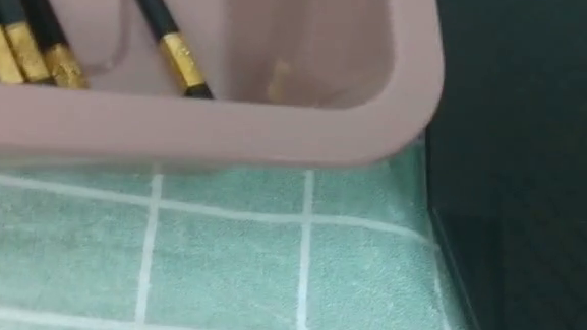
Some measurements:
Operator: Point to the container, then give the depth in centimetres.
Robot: (403, 53), 22 centimeters
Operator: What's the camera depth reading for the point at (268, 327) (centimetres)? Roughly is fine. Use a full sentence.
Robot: The point at (268, 327) appears at a camera distance of 27 centimeters.
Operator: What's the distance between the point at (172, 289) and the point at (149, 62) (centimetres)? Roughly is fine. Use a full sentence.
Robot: The Euclidean distance from the point at (172, 289) to the point at (149, 62) measures 7 centimeters.
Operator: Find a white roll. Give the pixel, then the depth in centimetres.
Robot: I can't spot any white roll.
